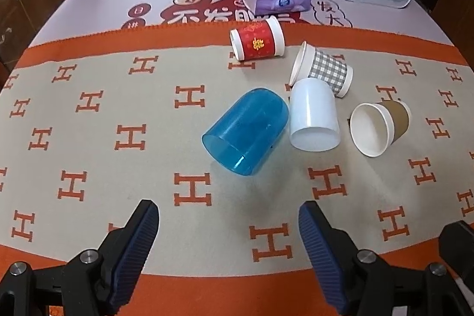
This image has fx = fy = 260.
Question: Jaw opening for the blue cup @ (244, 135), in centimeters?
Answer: 7.5 cm

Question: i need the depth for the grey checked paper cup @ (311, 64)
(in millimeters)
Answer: 363 mm

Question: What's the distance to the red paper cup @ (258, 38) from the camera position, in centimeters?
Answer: 40.5 cm

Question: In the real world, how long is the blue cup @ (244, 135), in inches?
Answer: 4.6 in

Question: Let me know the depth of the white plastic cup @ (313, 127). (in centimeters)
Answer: 31.3 cm

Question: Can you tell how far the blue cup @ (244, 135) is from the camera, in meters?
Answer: 0.313 m

